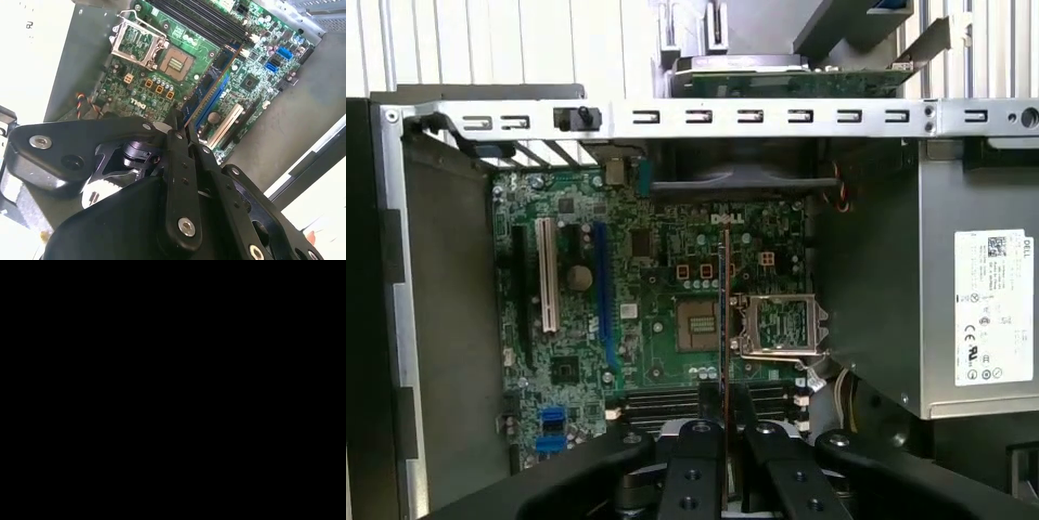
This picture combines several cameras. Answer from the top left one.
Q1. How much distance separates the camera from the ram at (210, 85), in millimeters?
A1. 141

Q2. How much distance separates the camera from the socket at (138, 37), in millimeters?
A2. 301

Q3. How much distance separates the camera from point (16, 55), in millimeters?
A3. 180

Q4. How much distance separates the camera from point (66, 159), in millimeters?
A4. 70

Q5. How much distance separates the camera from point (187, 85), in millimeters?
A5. 330

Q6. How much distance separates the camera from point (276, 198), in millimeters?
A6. 220

